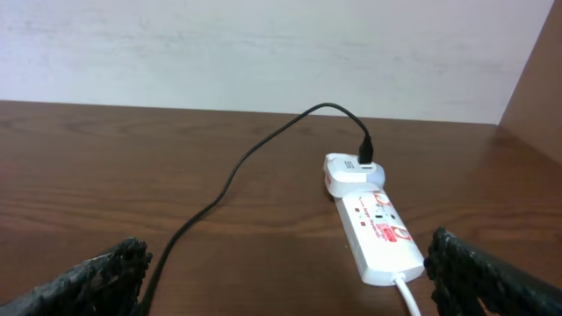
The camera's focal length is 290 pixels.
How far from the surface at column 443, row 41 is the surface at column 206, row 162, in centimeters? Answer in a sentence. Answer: Measured in 3D, the distance from the surface at column 206, row 162 to the surface at column 443, row 41 is 51.9 centimeters.
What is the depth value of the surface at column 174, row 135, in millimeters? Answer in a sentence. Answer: The surface at column 174, row 135 is at a depth of 510 millimeters.
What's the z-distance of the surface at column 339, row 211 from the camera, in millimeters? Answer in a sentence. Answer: The surface at column 339, row 211 has a depth from the camera of 357 millimeters.
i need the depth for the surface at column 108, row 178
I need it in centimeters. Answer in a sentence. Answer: The surface at column 108, row 178 appears at a camera distance of 39.4 centimeters.
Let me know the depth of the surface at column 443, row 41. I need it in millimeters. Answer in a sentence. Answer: The surface at column 443, row 41 lies at roughly 568 millimeters from the camera.
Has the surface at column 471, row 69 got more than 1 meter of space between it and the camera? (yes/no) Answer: No
